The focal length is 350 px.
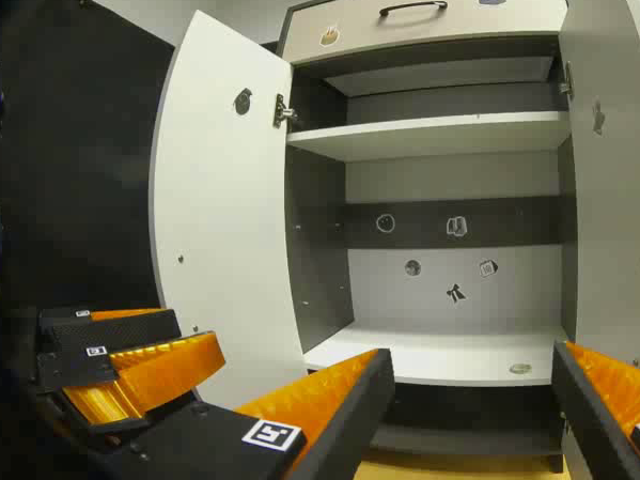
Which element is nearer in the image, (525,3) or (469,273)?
(525,3)

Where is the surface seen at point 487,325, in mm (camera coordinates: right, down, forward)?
(352, 227, 668)

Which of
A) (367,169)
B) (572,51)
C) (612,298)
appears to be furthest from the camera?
(367,169)

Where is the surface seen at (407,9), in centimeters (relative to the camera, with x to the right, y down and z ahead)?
(10.6, -44.5, 44.8)

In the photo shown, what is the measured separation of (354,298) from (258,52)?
0.641m

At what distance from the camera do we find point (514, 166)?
24.28 inches

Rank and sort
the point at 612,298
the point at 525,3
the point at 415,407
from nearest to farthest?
1. the point at 612,298
2. the point at 525,3
3. the point at 415,407

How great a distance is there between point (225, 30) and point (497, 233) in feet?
2.241

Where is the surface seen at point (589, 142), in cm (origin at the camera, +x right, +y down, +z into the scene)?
(30.0, -12.6, 28.2)

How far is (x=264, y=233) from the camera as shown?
1.796ft

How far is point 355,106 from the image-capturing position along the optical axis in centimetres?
78.9

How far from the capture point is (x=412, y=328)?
2.380ft

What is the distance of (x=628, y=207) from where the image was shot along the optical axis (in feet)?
0.618

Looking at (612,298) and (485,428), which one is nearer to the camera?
(612,298)

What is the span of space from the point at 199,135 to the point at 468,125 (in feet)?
1.295

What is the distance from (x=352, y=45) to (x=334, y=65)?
75 millimetres

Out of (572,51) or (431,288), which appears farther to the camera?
(431,288)

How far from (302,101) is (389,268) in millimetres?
458

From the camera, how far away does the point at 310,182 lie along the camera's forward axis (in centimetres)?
67.9

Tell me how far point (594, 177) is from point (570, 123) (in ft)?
0.593

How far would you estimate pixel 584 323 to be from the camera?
0.317 m

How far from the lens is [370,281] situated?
0.808 metres

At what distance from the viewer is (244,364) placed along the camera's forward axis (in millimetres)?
475
